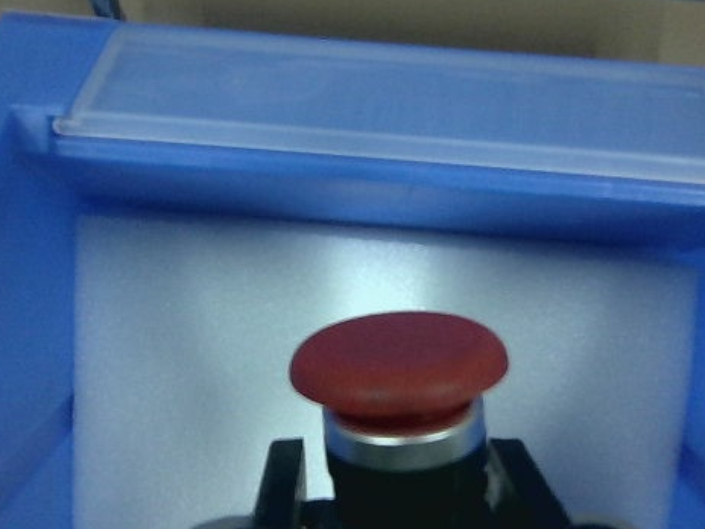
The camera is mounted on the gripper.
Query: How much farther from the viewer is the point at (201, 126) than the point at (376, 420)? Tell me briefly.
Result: Depth difference is 2.5 cm.
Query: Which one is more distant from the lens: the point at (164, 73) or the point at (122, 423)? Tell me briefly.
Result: the point at (122, 423)
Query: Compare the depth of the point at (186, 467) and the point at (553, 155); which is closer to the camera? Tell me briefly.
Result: The nearer one is the point at (553, 155).
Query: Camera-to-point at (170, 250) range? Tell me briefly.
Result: The camera is 19.5 cm from the point at (170, 250).
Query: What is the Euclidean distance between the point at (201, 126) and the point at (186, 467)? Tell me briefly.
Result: roughly 10.6 cm
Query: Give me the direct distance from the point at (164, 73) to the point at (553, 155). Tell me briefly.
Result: Estimated: 8.9 cm.
